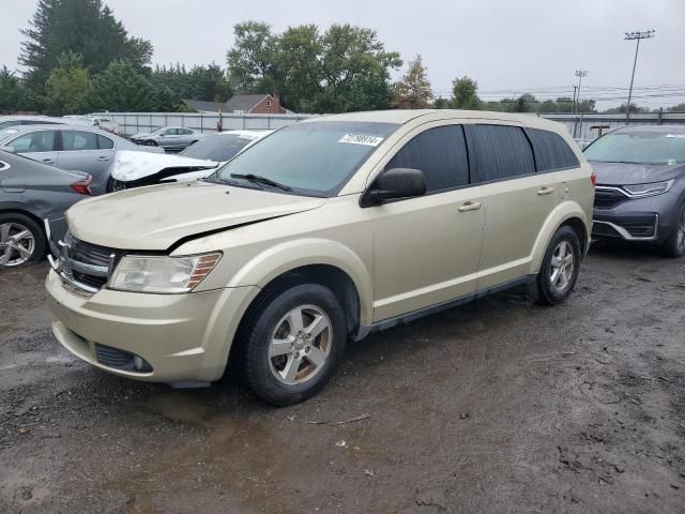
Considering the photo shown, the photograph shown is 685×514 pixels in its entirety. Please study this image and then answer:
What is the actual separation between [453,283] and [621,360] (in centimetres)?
141

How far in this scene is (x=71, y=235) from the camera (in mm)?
3691

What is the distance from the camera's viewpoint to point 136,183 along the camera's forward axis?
8250 mm

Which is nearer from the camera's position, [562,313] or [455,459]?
[455,459]

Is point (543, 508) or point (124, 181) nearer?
point (543, 508)

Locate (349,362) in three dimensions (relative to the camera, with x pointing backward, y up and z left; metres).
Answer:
(-4.41, -0.77, -0.05)

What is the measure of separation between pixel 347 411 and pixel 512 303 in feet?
9.20

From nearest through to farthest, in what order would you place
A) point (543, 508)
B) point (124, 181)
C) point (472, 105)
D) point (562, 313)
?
point (543, 508), point (562, 313), point (124, 181), point (472, 105)

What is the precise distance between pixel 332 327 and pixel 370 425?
2.10 feet

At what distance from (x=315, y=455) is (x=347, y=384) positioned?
88 centimetres

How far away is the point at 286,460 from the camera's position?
10.3 ft

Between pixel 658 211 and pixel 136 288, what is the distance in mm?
6706

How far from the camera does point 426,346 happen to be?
4746mm

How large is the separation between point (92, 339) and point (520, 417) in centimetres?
252

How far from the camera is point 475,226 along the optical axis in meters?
4.59

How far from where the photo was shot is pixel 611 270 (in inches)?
288

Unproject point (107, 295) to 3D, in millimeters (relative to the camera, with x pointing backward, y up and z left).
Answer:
(-3217, -203, 1255)

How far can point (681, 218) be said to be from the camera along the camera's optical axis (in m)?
7.88

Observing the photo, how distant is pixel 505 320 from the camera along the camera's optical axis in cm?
540

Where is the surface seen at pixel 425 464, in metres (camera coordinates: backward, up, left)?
(-3.12, -1.07, -0.43)

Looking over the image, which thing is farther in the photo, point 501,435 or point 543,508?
point 501,435

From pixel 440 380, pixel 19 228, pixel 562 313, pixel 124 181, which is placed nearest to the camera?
pixel 440 380

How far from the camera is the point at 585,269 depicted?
7324 millimetres
